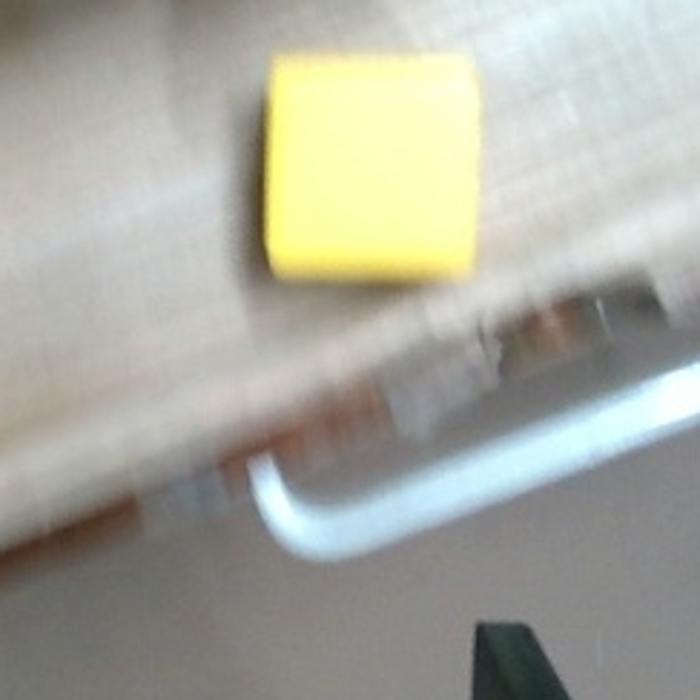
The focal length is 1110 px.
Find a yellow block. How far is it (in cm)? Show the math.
Position in the image: (374, 133)
Edge pixels: (372, 55), (372, 279)
Apparent size = 279 − 55 = 224 px
Physical size ≈ 5.7 cm
Depth = focal length × physical size / apparent size = 1110 × 5.7 / 224 = 28.2 cm
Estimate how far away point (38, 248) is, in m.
0.32
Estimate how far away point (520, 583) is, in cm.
43.7
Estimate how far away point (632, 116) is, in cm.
31.3
